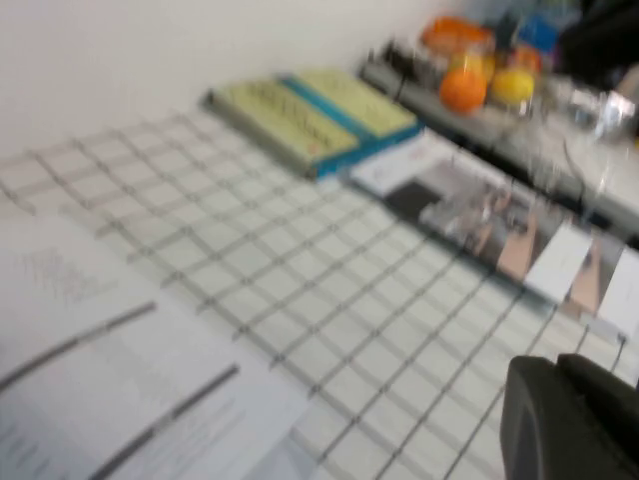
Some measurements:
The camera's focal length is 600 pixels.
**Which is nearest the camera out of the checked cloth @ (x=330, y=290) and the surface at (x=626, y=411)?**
The surface at (x=626, y=411).

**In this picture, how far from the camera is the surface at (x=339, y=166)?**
72.4 cm.

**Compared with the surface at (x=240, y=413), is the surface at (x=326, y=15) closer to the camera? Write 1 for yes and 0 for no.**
0

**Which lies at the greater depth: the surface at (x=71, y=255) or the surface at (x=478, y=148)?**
The surface at (x=478, y=148).

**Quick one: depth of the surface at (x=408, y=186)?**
71.9 cm.

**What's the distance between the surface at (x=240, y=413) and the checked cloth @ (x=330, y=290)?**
17.6 cm.

